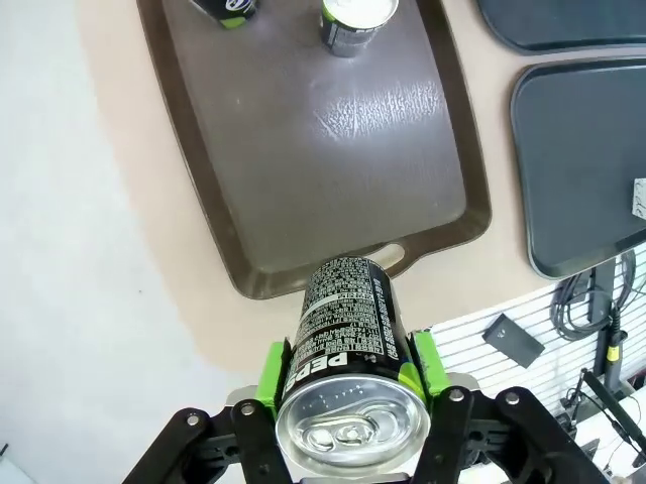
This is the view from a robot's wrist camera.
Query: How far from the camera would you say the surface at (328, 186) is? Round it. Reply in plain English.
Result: I'd say 37 cm.
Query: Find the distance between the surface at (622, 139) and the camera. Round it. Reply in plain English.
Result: 35 cm or so.
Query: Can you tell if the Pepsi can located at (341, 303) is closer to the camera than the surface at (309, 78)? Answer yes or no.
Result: yes
